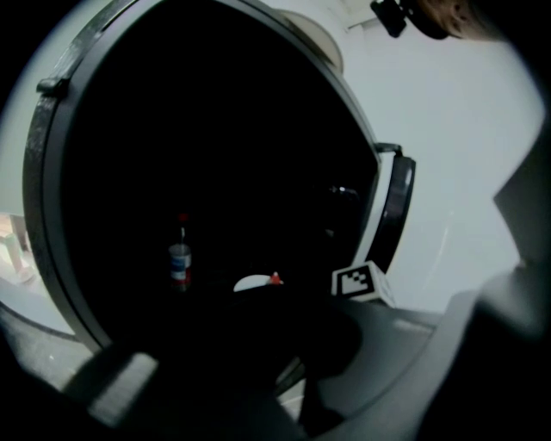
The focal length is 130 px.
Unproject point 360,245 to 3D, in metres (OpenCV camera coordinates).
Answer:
(0.155, 0.046, 0.215)

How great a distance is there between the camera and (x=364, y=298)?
12.2 cm

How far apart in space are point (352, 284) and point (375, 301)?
3.9 centimetres

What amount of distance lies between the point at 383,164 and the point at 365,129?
11.1 cm

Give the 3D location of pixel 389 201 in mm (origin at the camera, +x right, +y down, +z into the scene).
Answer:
(197, -34, 184)

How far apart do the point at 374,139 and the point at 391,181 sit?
8.0 cm

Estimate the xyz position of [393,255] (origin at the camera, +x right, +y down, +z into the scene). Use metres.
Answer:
(0.201, 0.061, 0.176)

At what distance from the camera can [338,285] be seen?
6.39 inches

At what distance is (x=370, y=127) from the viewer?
0.138m

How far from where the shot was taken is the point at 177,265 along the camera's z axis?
0.258m

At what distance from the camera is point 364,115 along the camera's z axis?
119mm

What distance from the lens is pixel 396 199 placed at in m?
0.175

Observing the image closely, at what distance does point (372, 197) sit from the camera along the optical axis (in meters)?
0.201

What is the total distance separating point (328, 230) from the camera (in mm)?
257

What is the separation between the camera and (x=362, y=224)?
0.209 meters
